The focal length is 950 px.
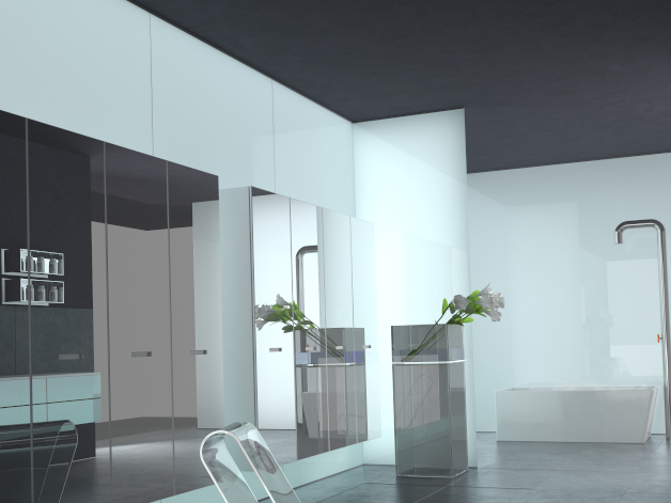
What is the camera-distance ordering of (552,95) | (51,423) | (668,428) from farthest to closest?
(668,428) > (552,95) > (51,423)

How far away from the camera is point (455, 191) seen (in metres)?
10.1

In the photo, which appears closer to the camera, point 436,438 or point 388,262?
point 436,438

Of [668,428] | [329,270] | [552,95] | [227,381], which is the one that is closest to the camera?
[227,381]

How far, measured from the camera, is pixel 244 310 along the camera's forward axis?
7342 millimetres

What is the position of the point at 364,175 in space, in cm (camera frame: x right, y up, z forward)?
(32, 83, 1052)

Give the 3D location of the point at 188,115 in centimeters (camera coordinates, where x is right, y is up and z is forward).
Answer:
(-114, 105, 737)

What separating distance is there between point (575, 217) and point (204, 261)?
799 cm

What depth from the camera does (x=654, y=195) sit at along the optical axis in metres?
13.0

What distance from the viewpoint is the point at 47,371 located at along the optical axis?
5.03 meters

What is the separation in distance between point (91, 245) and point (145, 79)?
1832 mm

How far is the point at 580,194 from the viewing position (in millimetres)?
13396

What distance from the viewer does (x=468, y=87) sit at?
369 inches

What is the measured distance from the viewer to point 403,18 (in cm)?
736

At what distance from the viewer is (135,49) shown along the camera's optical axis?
6.76 metres

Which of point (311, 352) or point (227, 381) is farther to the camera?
point (311, 352)

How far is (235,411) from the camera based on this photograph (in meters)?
7.30

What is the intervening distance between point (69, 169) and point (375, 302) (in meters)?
4.94

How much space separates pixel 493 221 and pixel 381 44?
20.7 feet

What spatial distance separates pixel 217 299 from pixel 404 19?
2593 mm

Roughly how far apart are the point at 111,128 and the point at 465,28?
297 centimetres

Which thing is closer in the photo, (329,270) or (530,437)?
(329,270)

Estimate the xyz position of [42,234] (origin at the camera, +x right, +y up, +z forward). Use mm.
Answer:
(-1587, 93, 5081)
